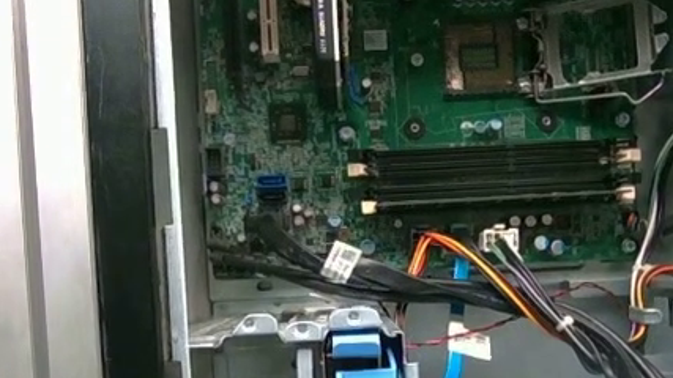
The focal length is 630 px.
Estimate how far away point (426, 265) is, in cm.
32.4
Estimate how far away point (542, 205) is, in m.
0.349
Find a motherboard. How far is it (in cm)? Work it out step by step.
Pixel: (424, 62)
Edge pixels: (202, 78), (661, 78)
Size in pixels = 661 - 202 = 459 px
True size: about 24.9 cm
Distance = focal length * true size / size in pixels = 630 * 24.9 / 459 = 34.2 cm
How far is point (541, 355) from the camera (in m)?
0.374
